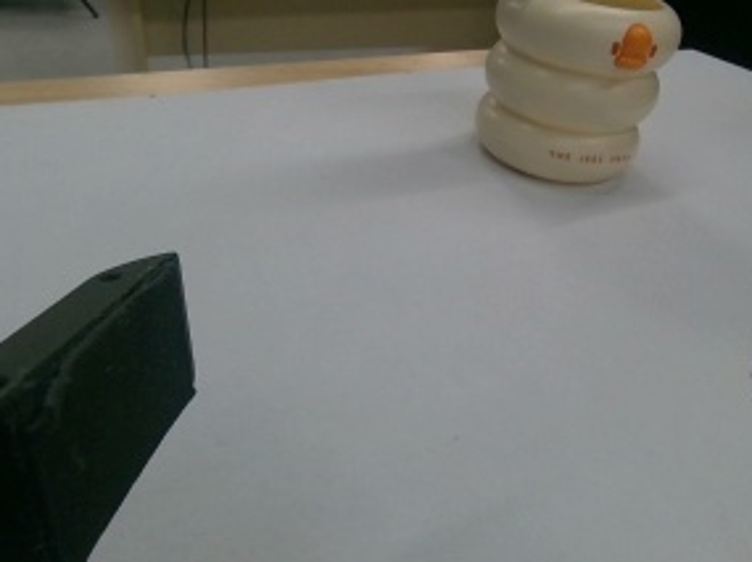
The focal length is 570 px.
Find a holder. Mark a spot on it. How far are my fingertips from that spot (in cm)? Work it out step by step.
Where the fingertips would meet: at (462, 273), depth ≈ 11.2 cm
Holder: at (576, 75), depth ≈ 30.6 cm
Ahead = object depth − fingertip depth = 30.6 − 11.2 = 19.4 cm
Right of the fingertips ≈ 7.8 cm
Down from the fingertips ≈ -10.3 cm
Distance = √(ahead² + right² + down²) = √(19.4² + 7.8² + (-10.3)²) = 23.3 cm
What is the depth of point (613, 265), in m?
0.284
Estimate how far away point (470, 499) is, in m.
0.170
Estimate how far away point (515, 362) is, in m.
0.220
